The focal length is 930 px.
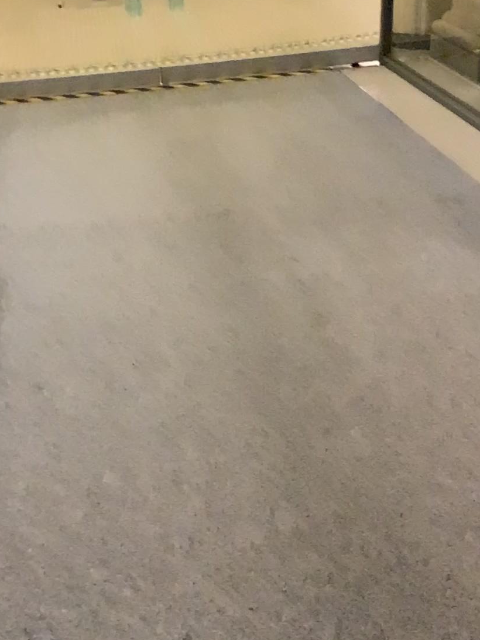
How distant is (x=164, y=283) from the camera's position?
3.08m

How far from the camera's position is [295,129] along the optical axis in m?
4.49

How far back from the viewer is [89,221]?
360cm

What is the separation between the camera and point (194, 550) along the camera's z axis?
77.1 inches

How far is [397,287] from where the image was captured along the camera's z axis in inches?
117

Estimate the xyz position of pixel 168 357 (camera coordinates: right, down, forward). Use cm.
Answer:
(-20, 11, 265)

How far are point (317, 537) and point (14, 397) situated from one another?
962mm

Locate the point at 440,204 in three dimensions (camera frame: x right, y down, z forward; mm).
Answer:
(761, -441, 3588)

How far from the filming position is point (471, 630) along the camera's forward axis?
1.75 m

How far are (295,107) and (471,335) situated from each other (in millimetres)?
2425

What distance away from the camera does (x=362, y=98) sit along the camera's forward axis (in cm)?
489

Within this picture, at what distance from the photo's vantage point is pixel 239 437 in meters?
2.31

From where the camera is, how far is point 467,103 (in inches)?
184

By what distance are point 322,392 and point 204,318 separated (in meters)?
0.54

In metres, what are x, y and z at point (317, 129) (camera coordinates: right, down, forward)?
(0.37, -0.91, 4.47)
